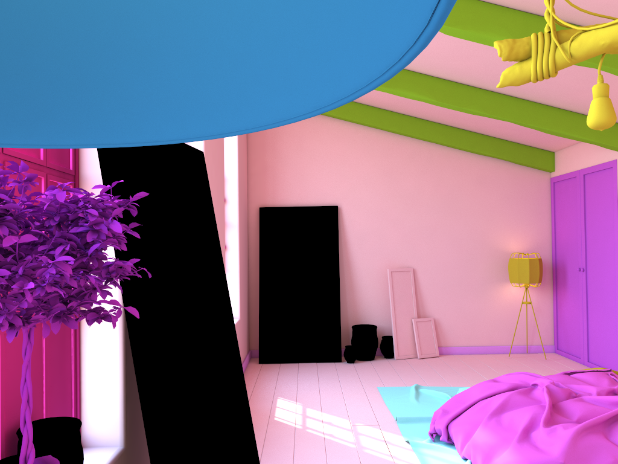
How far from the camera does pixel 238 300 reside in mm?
6810

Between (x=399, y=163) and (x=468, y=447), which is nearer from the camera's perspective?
(x=468, y=447)

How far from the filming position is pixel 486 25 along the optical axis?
13.8ft

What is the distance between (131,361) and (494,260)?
253 inches

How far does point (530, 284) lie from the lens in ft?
25.9

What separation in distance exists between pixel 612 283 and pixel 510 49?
522 cm

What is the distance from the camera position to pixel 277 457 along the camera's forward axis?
409cm

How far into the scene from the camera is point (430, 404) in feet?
17.7

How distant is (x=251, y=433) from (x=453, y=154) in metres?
5.85

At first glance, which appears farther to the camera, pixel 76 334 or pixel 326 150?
pixel 326 150

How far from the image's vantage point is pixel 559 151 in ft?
25.1

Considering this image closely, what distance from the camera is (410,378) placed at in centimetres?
647

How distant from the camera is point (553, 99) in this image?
5841mm

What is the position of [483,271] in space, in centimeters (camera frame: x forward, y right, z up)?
(788, 256, -49)

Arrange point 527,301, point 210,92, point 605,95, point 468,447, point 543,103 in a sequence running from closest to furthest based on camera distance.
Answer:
point 210,92 → point 605,95 → point 468,447 → point 543,103 → point 527,301

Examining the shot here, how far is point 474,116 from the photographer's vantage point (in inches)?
279

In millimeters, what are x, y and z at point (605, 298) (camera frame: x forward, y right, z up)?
(6562, 3629, -742)

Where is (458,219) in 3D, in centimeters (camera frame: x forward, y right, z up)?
(789, 221, 27)

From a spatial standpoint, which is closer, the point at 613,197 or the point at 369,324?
the point at 613,197

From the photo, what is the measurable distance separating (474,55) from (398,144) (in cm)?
271

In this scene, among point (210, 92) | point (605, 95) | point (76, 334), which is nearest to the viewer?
point (210, 92)

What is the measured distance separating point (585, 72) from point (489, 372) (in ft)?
12.0

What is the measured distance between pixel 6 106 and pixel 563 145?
7931 mm
